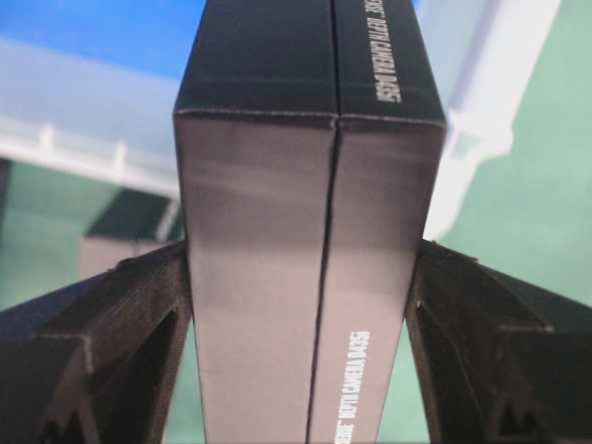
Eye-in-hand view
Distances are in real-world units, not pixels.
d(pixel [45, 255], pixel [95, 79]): 14 cm
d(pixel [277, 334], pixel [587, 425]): 8 cm
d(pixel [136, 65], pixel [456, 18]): 19 cm
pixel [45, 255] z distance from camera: 44 cm
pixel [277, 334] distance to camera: 14 cm
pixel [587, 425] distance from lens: 8 cm
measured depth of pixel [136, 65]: 38 cm
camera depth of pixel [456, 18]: 28 cm
